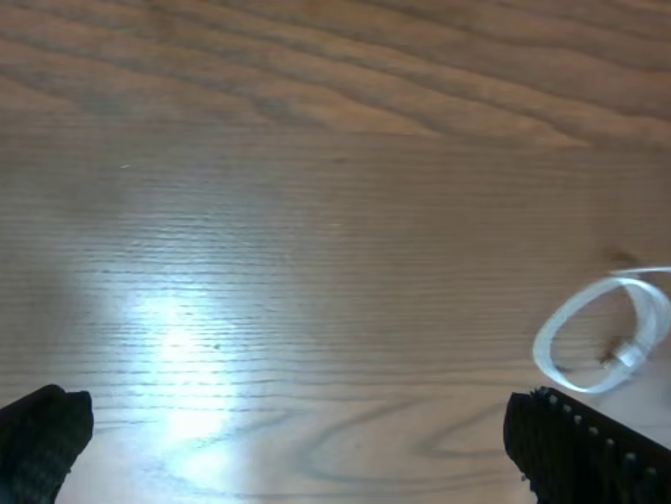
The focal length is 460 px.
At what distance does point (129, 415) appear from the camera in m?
0.26

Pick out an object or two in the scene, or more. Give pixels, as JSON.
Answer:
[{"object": "white cable", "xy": [599, 336]}]

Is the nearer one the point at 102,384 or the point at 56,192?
the point at 56,192

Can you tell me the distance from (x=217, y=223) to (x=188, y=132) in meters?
0.05

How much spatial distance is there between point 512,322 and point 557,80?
157 mm

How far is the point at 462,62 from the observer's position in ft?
0.81

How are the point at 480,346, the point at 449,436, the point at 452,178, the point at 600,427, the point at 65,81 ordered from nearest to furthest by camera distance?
the point at 600,427 < the point at 65,81 < the point at 452,178 < the point at 480,346 < the point at 449,436

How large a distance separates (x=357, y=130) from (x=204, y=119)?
0.260 ft

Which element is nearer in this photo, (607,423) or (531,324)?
(607,423)

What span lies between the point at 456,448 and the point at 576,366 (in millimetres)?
112

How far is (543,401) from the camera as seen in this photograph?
9.2cm

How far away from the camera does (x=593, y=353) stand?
0.36 meters

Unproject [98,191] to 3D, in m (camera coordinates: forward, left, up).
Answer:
(0.213, 0.116, 0.030)

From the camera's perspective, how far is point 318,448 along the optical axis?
31.2cm

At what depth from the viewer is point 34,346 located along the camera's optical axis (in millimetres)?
229

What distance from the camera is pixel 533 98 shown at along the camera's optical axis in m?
0.27

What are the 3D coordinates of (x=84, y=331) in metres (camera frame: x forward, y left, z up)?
(0.234, 0.135, -0.043)

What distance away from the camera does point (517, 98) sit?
0.871 feet
